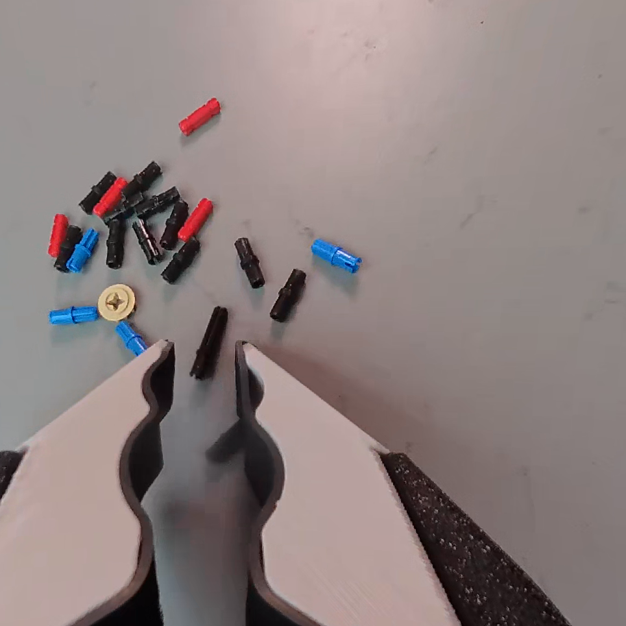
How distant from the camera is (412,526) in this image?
0.081 meters

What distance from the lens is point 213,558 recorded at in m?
0.134

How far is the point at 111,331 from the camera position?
164mm

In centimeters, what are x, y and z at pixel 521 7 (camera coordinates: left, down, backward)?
(-6.2, -9.3, -20.1)

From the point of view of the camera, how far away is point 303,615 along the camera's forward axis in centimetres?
6.3

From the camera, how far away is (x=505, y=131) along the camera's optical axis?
0.184 metres

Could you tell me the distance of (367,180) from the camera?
7.10 inches

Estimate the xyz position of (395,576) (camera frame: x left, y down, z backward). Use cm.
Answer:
(-1.1, 3.7, -7.1)

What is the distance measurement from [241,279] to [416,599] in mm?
118

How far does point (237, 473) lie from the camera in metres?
0.144

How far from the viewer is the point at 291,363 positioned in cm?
15.7

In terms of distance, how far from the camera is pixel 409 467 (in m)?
0.095

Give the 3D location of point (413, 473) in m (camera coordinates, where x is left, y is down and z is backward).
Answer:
(-0.017, 0.029, -0.093)
